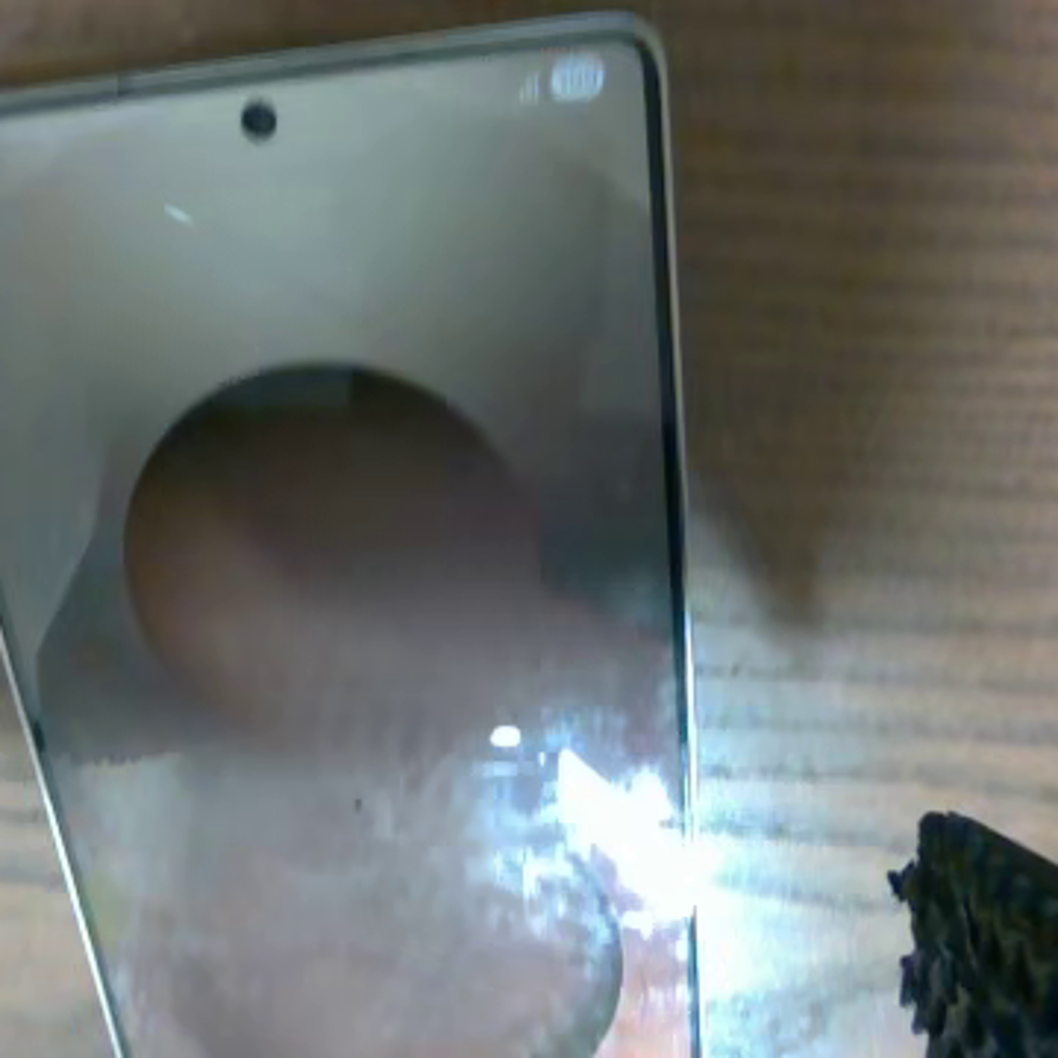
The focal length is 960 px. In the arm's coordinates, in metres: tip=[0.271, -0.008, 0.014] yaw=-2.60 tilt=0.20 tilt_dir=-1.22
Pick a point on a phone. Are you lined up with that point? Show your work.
Phone: pixel (286, 274)
Where the gripper would land: (439, 769)
Gap right in the image: about -0.017 m
Gap up in the image: about 0.058 m
Image right, in the arm's axes = (cos(yaw), sin(yaw)) = (cos(-2.60), sin(-2.60)) = (-0.857, -0.516)
Image up, in the arm's axes = (-sin(yaw), cos(yaw)) = (0.516, -0.857)
Move = gap right * image right + gap up * image up = -0.017 * (-0.857, -0.516) + 0.058 * (0.516, -0.857) = (0.044, -0.041) m
New position = tip + move = (0.271, -0.008) + (0.044, -0.041) = (0.315, -0.049) m
Length of the move = sqrt(0.044^2 + (-0.041)^2) = 0.060 m
Lined up (within 0.02 m)? 0.060 >= 0.02, so no
